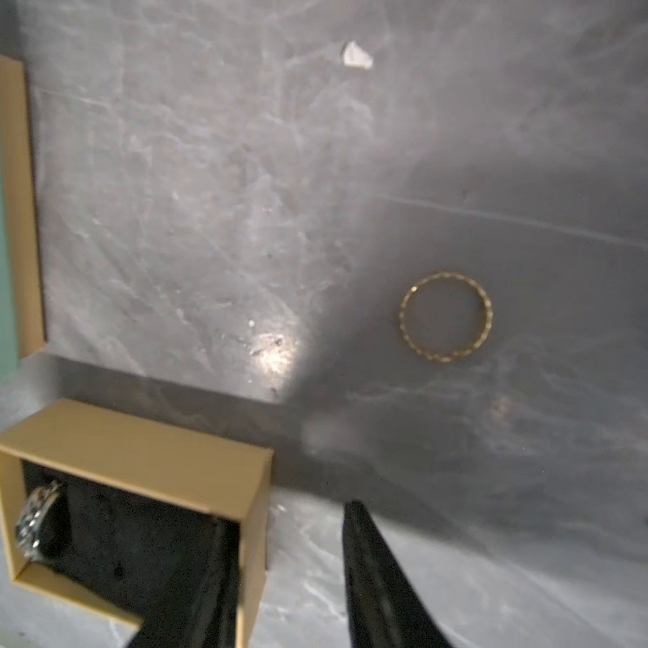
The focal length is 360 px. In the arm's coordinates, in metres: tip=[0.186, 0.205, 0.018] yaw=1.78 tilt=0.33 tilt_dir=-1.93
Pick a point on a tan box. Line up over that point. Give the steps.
Tan box: pixel (204, 473)
Where the gripper would land: (291, 484)
Offset right in the image ≈ -0.020 m
Offset up in the image ≈ 0.010 m
Image right, in the arm's axes = (cos(yaw), sin(yaw)) = (cos(1.78), sin(1.78)) = (-0.208, 0.978)
Image up, in the arm's axes = (-sin(yaw), cos(yaw)) = (-0.978, -0.208)
Move = offset right * image right + offset up * image up = -0.020 * (-0.208, 0.978) + 0.010 * (-0.978, -0.208) = (-0.006, -0.022) m
Target = tip + move = (0.186, 0.205) + (-0.006, -0.022) = (0.180, 0.183) m
Distance to move = sqrt((-0.006)^2 + (-0.022)^2) = 0.023 m
Lined up already (within 0.02 m)? 0.023 >= 0.02, so no
